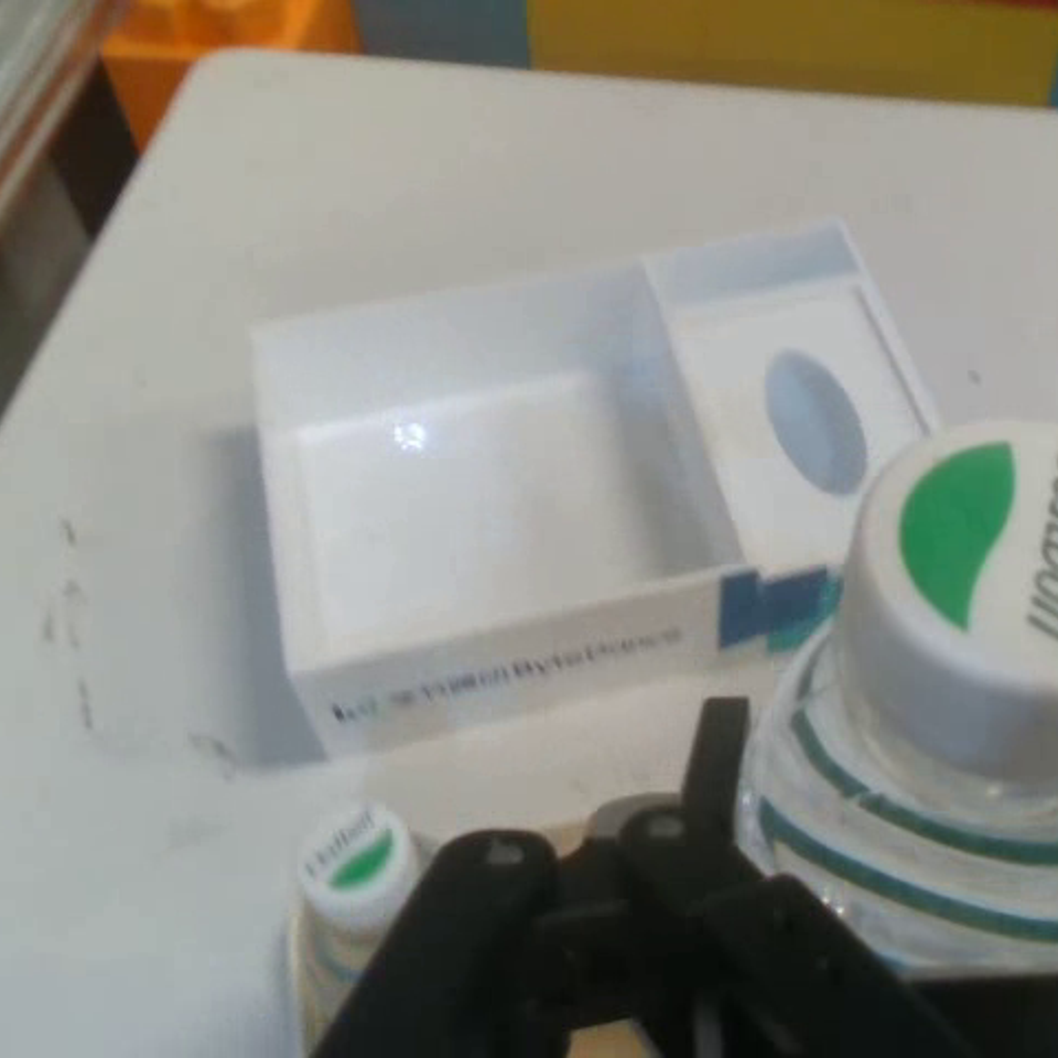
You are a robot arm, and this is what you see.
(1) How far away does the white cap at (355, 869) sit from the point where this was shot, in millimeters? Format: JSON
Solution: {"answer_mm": 370}
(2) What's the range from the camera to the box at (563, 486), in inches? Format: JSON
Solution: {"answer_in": 26.8}
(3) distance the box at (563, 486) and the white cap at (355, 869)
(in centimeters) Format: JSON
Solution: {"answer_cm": 33.4}
